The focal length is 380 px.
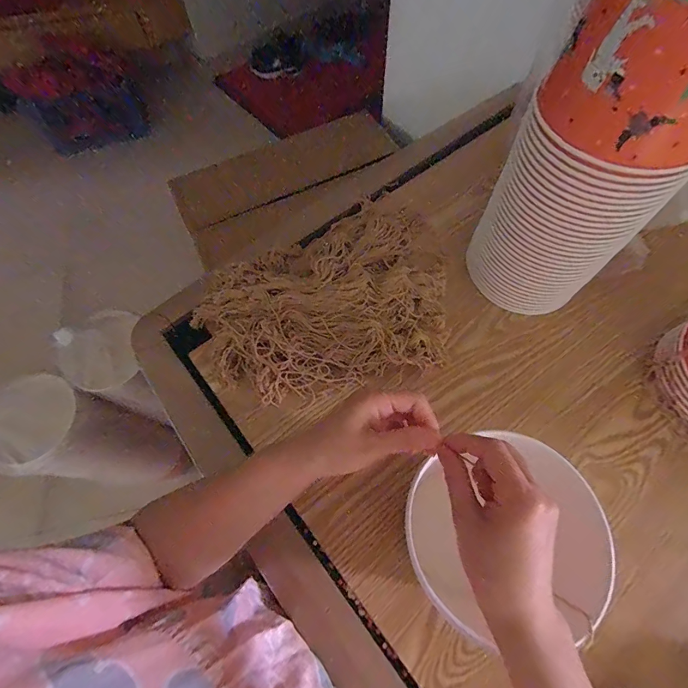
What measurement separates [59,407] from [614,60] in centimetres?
86.2

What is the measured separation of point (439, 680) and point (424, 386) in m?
0.303

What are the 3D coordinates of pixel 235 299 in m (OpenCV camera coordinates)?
(-0.143, -0.059, 0.501)

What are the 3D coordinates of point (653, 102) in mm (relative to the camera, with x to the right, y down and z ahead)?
(230, -180, 281)

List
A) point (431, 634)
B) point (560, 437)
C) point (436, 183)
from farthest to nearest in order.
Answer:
point (436, 183)
point (560, 437)
point (431, 634)

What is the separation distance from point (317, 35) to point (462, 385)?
462 mm

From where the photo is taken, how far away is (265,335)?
0.478 m

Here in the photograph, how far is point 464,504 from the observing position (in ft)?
0.893

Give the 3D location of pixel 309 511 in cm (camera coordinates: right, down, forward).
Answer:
(-4.0, 19.5, 44.1)

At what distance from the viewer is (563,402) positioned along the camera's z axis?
19.18 inches

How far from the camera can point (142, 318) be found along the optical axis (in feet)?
2.213

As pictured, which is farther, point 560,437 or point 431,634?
point 560,437

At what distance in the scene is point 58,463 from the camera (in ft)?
2.263

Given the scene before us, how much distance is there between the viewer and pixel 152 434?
763 millimetres

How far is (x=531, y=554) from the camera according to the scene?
23.5cm

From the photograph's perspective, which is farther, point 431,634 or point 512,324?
point 512,324

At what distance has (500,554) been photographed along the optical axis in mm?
246

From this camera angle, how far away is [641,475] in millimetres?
449

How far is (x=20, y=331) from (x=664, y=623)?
90.1 centimetres

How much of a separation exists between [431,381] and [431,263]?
0.589 ft

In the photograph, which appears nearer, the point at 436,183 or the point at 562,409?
the point at 562,409

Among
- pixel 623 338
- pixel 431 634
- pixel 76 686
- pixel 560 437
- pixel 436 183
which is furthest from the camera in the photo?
pixel 436 183

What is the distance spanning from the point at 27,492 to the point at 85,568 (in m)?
0.621
